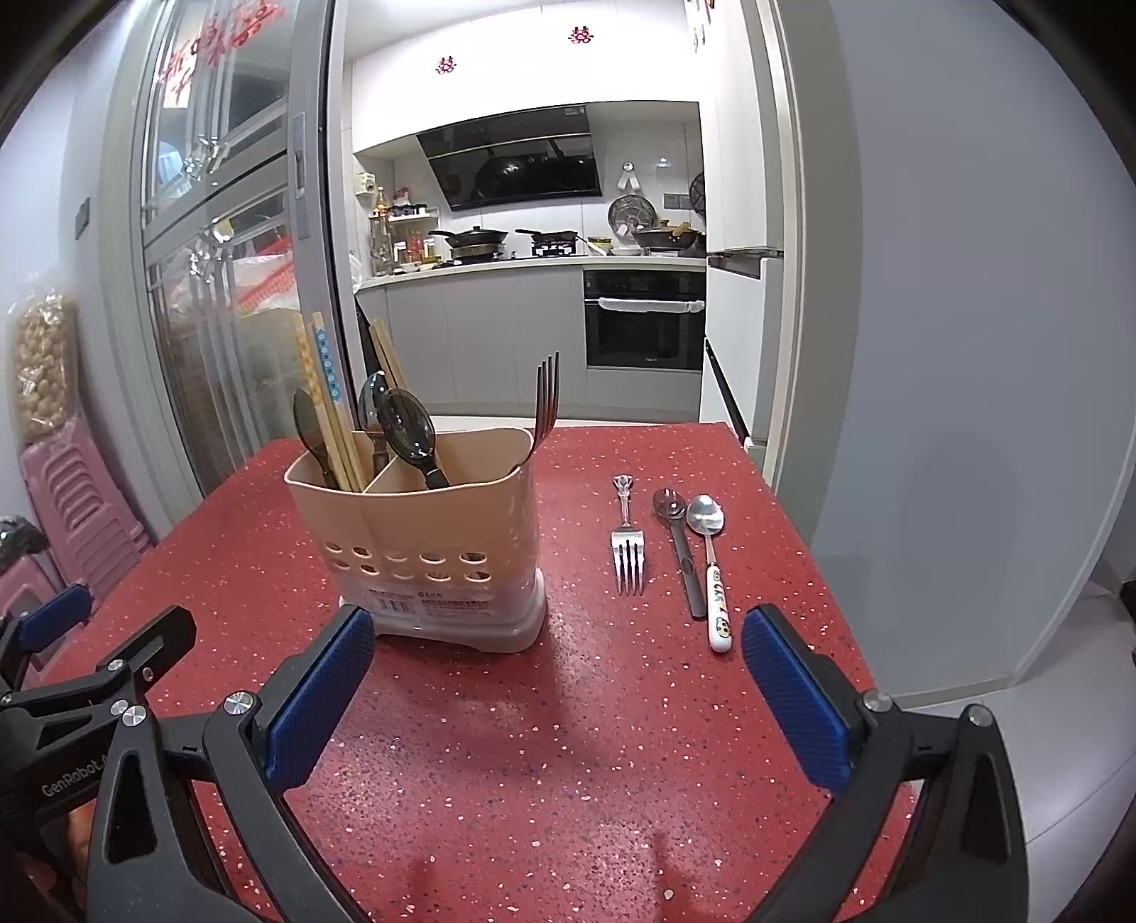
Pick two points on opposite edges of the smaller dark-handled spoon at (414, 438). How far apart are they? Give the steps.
True span ≈ 3.1 cm
Opposite edges: (391, 447), (435, 432)
Apparent span = √((435 - 391)² + (447 - 432)²) = 46 px
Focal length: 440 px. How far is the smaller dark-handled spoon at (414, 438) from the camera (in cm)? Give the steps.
Depth = focal length · true span / apparent span = 440 · 3.1 / 46 = 29.7 cm
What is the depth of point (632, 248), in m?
2.079
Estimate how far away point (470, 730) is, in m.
0.229
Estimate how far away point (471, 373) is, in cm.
216.6
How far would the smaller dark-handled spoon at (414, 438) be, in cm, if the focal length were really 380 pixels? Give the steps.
Depth = focal length · true span / apparent span = 380 · 3.1 / 46 = 25.6 cm
